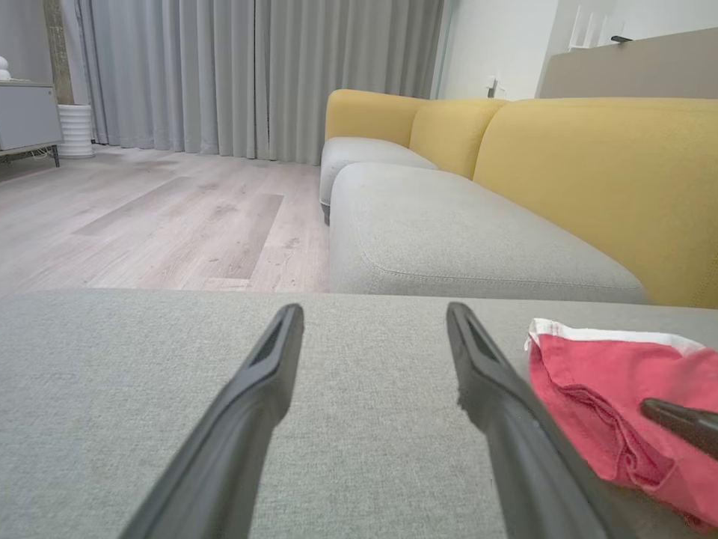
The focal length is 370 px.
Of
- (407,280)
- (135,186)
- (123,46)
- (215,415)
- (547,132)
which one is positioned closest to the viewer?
(215,415)

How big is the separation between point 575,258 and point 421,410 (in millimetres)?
574

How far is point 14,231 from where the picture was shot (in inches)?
54.17

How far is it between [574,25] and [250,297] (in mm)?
1928

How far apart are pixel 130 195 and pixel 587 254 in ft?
6.850

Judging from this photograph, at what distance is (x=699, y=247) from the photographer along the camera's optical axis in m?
0.610

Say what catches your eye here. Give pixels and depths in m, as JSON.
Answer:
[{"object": "garment", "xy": [603, 374], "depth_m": 0.228}]

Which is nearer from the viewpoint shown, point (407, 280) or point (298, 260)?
point (407, 280)

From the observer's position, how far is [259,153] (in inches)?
136.53

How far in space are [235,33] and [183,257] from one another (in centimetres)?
262.4

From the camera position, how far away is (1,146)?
74.66 inches

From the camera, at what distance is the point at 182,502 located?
5.1cm

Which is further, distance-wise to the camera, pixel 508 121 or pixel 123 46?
pixel 123 46

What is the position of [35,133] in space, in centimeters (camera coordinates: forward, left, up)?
(211.7, 185.9, 78.2)

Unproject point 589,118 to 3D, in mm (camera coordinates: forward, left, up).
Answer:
(938, -604, 396)

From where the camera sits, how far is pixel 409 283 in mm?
577

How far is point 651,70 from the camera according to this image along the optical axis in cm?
108.1

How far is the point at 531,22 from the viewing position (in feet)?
5.787
